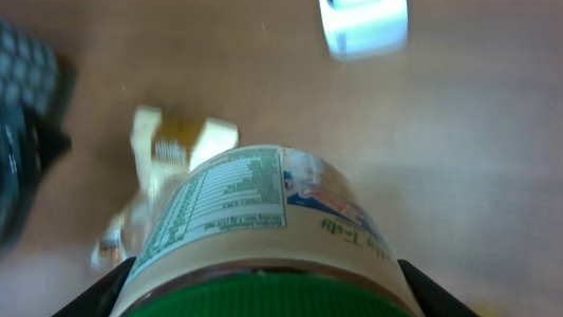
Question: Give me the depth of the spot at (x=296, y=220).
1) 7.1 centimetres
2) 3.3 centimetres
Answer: 1

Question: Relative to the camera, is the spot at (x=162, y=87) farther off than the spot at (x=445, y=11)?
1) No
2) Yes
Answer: 2

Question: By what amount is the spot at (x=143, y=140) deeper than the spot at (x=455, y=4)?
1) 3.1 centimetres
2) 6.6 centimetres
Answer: 2

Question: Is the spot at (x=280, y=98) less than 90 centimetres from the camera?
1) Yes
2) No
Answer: 1

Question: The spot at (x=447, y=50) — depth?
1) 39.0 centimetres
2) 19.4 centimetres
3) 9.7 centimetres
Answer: 1

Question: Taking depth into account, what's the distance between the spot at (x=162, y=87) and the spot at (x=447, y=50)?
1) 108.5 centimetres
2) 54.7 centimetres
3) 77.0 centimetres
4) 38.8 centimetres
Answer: 4

